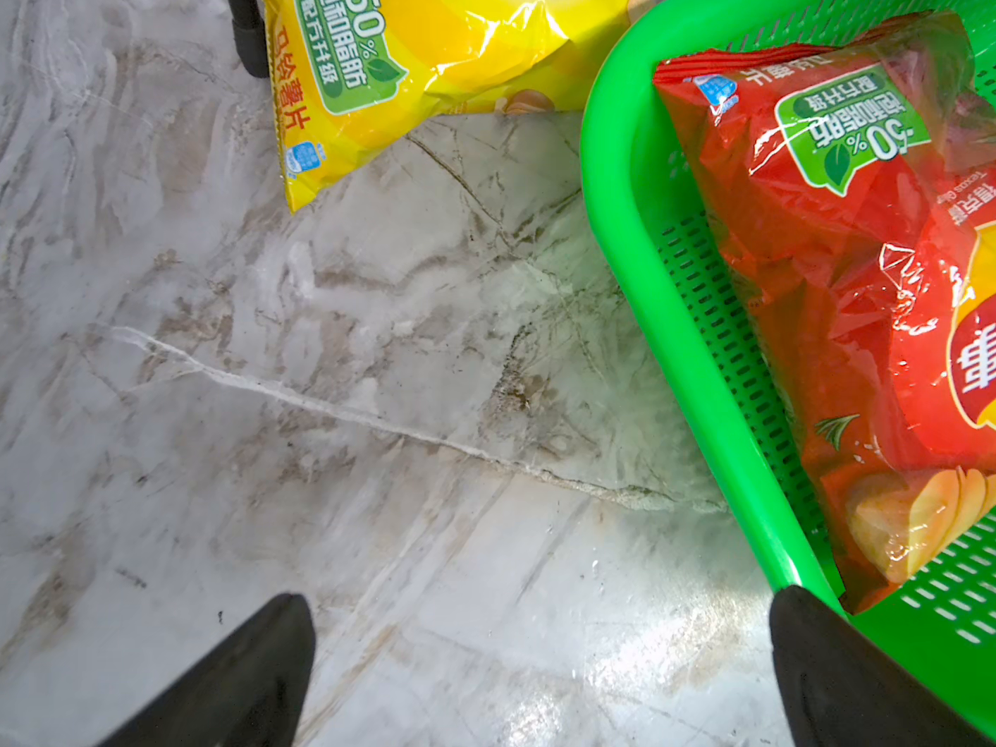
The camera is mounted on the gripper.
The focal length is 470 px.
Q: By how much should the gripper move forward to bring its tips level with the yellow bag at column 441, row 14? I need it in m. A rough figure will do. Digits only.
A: 0.16
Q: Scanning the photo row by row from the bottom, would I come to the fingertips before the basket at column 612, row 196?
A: yes
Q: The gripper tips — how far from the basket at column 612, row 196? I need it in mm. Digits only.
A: 118
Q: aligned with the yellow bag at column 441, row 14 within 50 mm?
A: no
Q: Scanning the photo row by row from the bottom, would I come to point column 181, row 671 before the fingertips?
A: yes
